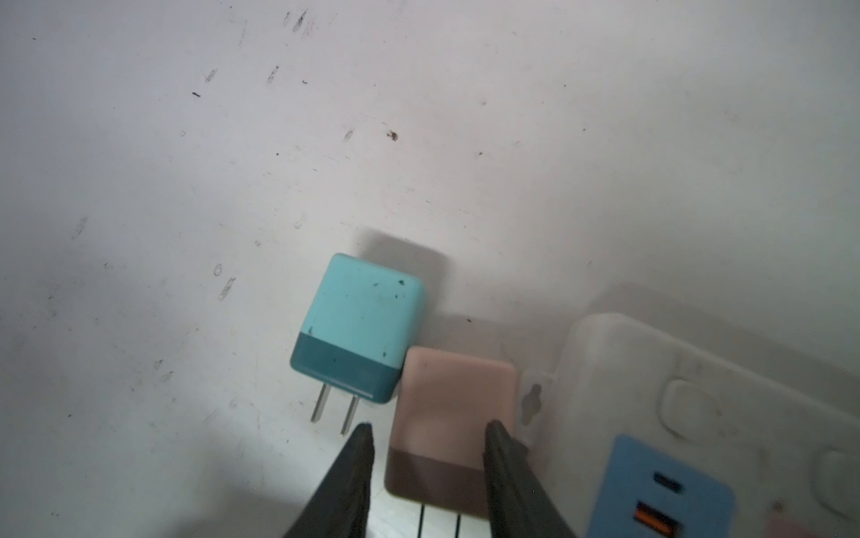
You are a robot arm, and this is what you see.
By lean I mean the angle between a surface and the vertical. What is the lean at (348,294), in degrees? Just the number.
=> 87
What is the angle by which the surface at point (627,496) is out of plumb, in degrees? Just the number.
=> 89
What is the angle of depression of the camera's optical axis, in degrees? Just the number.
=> 76
